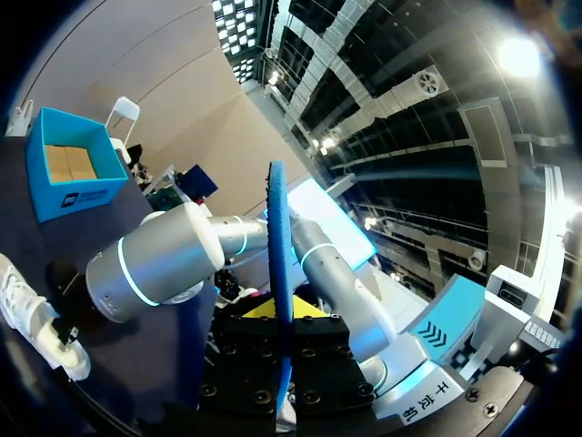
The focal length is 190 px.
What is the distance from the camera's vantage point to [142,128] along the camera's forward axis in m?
1.634

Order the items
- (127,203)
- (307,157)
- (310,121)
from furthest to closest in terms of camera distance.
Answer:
(307,157) → (310,121) → (127,203)

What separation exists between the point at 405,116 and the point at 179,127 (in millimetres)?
5317

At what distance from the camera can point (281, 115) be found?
7958 mm

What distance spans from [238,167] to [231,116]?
72.4cm

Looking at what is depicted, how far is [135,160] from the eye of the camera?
151.2cm

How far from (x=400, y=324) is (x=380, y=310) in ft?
8.694

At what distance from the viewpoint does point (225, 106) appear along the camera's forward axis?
6.909ft

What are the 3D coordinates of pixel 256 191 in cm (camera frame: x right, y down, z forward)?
(-38.2, -36.7, 222.4)

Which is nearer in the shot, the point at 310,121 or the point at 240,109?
the point at 240,109

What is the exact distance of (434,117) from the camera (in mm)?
3259

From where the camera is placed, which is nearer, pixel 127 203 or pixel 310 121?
pixel 127 203

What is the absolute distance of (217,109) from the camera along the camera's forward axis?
6.877 ft

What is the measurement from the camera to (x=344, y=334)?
77mm

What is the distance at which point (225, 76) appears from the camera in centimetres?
178.4

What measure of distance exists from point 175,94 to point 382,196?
7.310m

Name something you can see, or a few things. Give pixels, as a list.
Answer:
- shoebox (86,198)

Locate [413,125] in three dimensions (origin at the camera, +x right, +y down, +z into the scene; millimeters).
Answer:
(3407, -2686, 3983)
